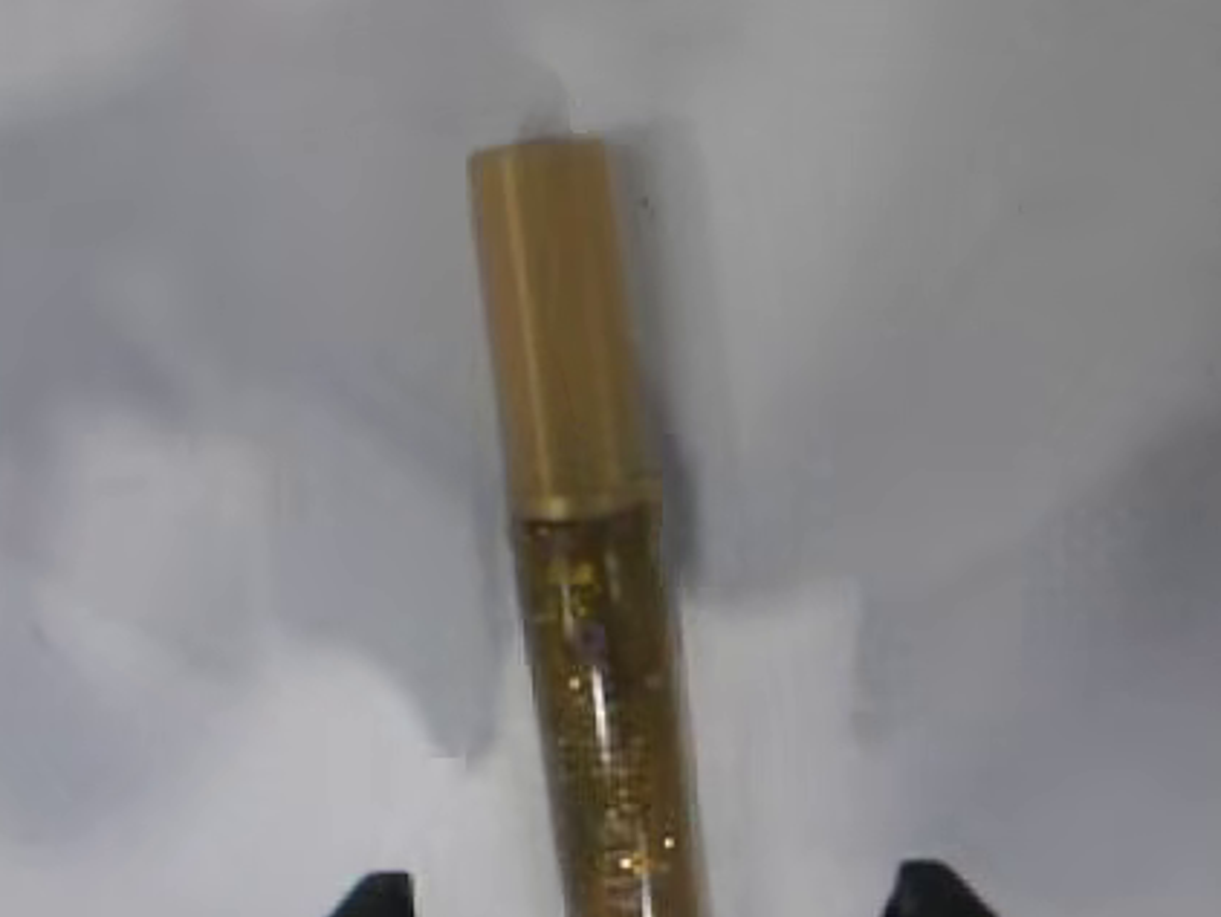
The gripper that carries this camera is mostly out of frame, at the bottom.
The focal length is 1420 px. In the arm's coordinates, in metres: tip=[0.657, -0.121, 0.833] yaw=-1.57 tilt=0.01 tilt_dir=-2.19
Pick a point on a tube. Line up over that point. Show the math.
Tube: pixel (583, 478)
Spot straight below the gripper: (638, 783)
Gap right in the picture ≈ -0.005 m
Gap up in the picture ≈ 0.031 m
Picture right, in the arm's axes = (cos(yaw), sin(yaw)) = (cos(-1.57), sin(-1.57)) = (0.001, -1.000)
Picture up, in the arm's axes = (-sin(yaw), cos(yaw)) = (1.000, 0.001)
Move = gap right × picture right + gap up × picture up = -0.005 × (0.001, -1.000) + 0.031 × (1.000, 0.001) = (0.031, 0.005) m
New position = tip + move = (0.657, -0.121) + (0.031, 0.005) = (0.688, -0.116) m
Length of the move = √(0.031² + 0.005²) = 0.031 m
Lined up before moving (within 0.02 m)? 0.031 ≥ 0.02, so no
